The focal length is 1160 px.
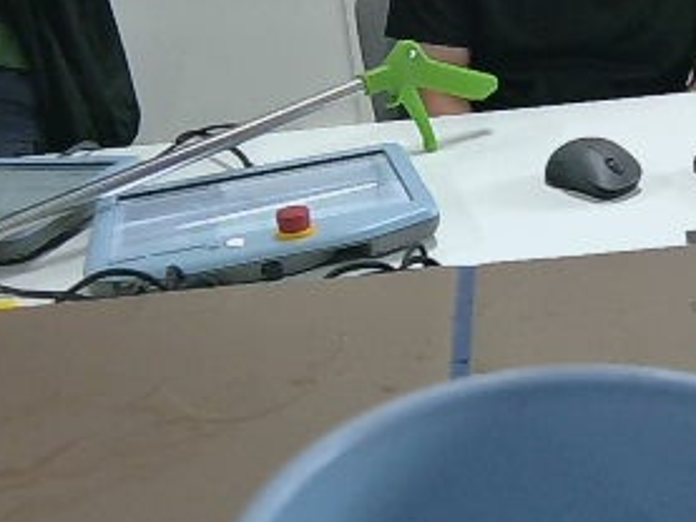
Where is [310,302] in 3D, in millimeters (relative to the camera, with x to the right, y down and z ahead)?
(-21, 23, 668)

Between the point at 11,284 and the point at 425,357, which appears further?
the point at 11,284

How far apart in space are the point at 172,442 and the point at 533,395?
393 millimetres

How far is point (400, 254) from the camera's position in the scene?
0.977 m

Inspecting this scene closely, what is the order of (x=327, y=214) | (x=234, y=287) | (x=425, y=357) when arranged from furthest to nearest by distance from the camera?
(x=327, y=214) → (x=234, y=287) → (x=425, y=357)

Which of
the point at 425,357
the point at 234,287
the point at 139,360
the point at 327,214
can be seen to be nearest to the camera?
the point at 425,357

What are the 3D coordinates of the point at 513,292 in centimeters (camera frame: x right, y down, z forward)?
(9.2, 1.8, 64.2)

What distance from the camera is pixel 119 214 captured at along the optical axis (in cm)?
108.7

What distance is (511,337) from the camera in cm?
59.3

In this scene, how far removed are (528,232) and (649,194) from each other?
134 mm

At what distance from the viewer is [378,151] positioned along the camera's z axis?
1147mm

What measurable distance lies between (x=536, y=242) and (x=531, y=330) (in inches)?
14.83

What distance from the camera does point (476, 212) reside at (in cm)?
104.7

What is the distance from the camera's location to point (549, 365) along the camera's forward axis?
557 mm

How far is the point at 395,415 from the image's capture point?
171 millimetres

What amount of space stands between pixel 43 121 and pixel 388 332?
1.230 metres

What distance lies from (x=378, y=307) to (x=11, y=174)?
0.695 meters

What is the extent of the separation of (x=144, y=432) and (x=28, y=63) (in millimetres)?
1261

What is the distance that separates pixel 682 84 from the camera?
1495 millimetres

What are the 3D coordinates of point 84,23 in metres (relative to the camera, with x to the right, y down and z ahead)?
(-0.382, -0.348, 1.745)

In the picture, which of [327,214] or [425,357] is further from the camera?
[327,214]

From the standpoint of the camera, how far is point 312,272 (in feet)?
3.134
